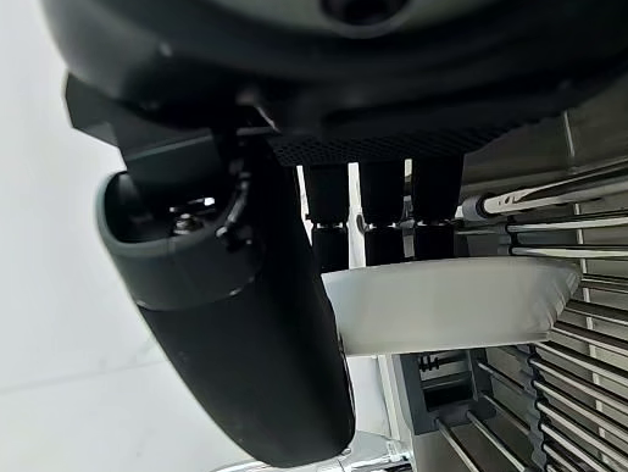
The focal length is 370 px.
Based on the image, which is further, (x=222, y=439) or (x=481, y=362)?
(x=222, y=439)

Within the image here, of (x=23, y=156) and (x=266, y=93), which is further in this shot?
(x=23, y=156)

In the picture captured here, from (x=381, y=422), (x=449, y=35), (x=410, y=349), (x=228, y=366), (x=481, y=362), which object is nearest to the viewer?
(x=449, y=35)

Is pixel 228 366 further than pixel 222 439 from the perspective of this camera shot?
No

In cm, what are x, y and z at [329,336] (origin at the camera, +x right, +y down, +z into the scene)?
(0.3, 2.1, 7.4)

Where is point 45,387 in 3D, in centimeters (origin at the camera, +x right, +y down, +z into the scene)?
(-34.9, 19.8, 48.5)

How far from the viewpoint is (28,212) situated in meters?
0.477

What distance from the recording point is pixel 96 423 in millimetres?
488

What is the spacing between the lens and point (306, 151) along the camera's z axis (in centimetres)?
9.1

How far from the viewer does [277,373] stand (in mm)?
68

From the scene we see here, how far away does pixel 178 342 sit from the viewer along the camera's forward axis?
0.209 ft

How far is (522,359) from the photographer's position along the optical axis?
0.252 metres

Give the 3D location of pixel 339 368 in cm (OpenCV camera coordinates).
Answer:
(0.6, 2.9, 7.8)

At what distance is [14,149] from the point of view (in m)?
0.475

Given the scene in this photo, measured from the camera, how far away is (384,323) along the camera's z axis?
12.3 cm

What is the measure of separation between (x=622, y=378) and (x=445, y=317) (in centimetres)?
13.2

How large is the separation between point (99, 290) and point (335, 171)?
46.1 cm

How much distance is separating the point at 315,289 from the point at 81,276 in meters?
0.512

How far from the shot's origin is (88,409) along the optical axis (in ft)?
1.601

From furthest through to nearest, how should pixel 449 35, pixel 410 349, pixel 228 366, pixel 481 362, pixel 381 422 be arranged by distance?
pixel 381 422, pixel 481 362, pixel 410 349, pixel 228 366, pixel 449 35

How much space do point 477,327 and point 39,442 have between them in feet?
1.988

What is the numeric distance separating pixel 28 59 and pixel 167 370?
0.424 metres

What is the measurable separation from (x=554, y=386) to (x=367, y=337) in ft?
0.637
